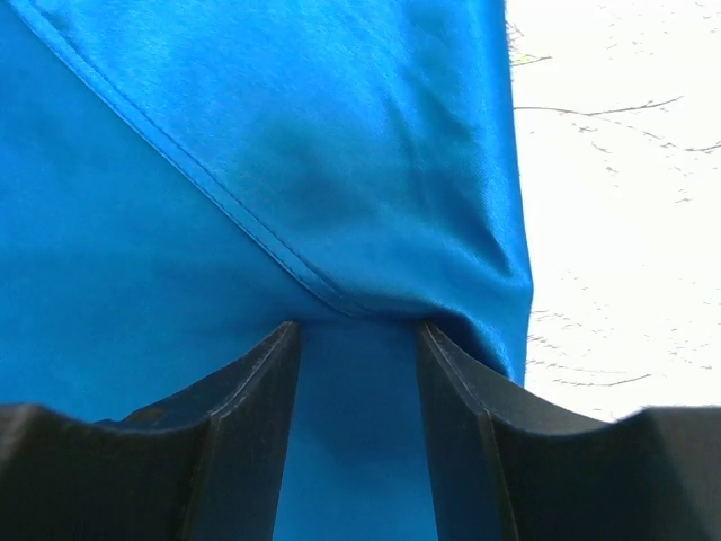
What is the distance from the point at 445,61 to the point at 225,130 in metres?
0.07

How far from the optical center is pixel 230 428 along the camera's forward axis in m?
0.07

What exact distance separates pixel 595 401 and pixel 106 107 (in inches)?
7.68

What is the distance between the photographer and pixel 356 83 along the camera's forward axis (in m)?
0.14

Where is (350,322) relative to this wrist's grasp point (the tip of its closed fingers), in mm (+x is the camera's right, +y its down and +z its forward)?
(-2, -3, 1)

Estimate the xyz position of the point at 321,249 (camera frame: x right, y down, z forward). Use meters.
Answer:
(-0.013, -0.008, 0.145)

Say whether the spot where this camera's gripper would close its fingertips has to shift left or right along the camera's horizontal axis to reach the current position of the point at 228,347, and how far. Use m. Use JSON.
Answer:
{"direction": "left", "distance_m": 0.045}

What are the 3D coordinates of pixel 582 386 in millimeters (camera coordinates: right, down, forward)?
(79, 39, 156)

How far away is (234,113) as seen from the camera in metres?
0.14

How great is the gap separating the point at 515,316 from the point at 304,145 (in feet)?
0.29

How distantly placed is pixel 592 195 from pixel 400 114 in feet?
0.23

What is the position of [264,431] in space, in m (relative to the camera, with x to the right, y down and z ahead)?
(-0.021, 0.034, 0.098)

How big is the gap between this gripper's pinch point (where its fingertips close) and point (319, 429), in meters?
0.04

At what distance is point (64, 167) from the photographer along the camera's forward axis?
0.15 m

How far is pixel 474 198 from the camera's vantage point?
0.14 metres

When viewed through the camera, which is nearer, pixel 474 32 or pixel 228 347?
pixel 474 32

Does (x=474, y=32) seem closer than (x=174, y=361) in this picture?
Yes

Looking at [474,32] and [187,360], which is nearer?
[474,32]

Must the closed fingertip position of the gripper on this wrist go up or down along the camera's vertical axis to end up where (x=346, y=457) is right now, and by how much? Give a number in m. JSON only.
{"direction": "down", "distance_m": 0.046}

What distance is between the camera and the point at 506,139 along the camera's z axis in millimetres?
138

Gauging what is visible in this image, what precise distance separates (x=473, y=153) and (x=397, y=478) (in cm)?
11.5

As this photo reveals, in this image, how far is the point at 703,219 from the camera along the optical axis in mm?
146

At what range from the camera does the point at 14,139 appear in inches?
5.73

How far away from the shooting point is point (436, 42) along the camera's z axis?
133 millimetres

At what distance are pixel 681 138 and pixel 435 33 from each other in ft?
0.28
